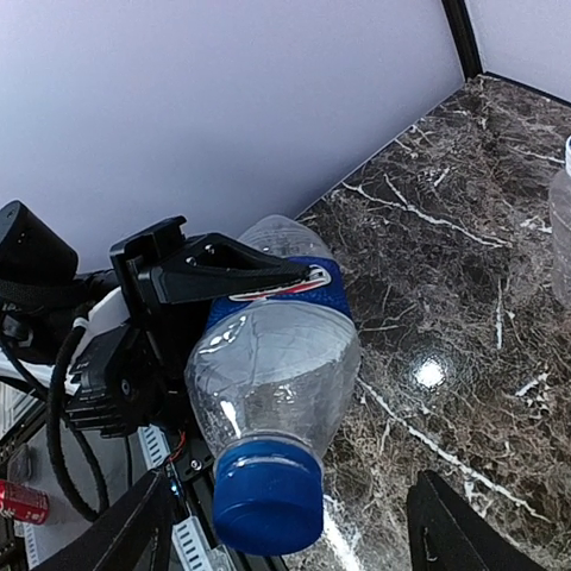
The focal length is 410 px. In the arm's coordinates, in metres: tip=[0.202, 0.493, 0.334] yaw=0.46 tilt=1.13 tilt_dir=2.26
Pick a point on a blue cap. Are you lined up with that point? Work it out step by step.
Blue cap: pixel (269, 481)
Where the gripper would land if lowered straight down: (292, 493)
Gap right in the picture ≈ -0.003 m
Gap up in the picture ≈ 0.003 m
Picture right, in the arm's axes = (cos(yaw), sin(yaw)) = (cos(0.46), sin(0.46)) = (0.896, 0.444)
Picture up, in the arm's axes = (-sin(yaw), cos(yaw)) = (-0.444, 0.896)
Move = gap right × picture right + gap up × picture up = -0.003 × (0.896, 0.444) + 0.003 × (-0.444, 0.896) = (-0.004, 0.001) m
Goal = tip + move = (0.202, 0.493) + (-0.004, 0.001) = (0.198, 0.494) m
Length of the move = √((-0.004)² + 0.001²) = 0.004 m
Lined up (within 0.02 m)? 0.004 < 0.02, so yes
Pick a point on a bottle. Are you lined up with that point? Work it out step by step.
Bottle: pixel (271, 369)
Where the gripper would land if lowered straight down: (292, 493)
Gap right in the picture ≈ -0.016 m
Gap up in the picture ≈ 0.045 m
Picture right, in the arm's axes = (cos(yaw), sin(yaw)) = (cos(0.46), sin(0.46)) = (0.896, 0.444)
Picture up, in the arm's axes = (-sin(yaw), cos(yaw)) = (-0.444, 0.896)
Move = gap right × picture right + gap up × picture up = -0.016 × (0.896, 0.444) + 0.045 × (-0.444, 0.896) = (-0.034, 0.033) m
Goal = tip + move = (0.202, 0.493) + (-0.034, 0.033) = (0.168, 0.526) m
Length of the move = √((-0.034)² + 0.033²) = 0.047 m
Lined up (within 0.02 m)? 0.047 ≥ 0.02, so no
